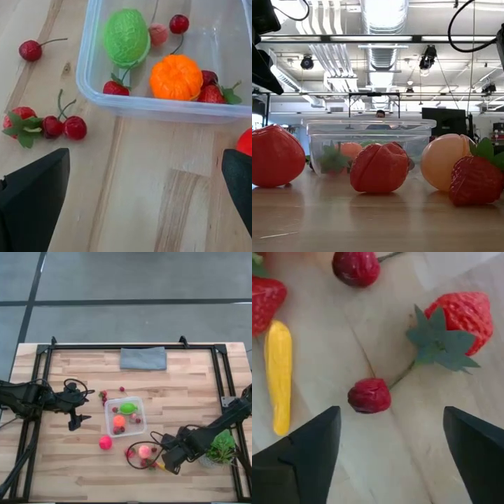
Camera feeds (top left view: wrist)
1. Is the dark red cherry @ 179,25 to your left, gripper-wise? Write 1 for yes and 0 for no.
0
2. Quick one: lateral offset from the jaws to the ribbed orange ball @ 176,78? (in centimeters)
Right: 3.8 cm
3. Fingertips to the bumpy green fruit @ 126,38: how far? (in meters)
Roughly 0.165 m
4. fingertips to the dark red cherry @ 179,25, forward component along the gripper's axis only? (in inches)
Roughly 8.4 in
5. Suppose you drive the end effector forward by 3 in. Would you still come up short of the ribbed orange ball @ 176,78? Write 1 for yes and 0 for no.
1
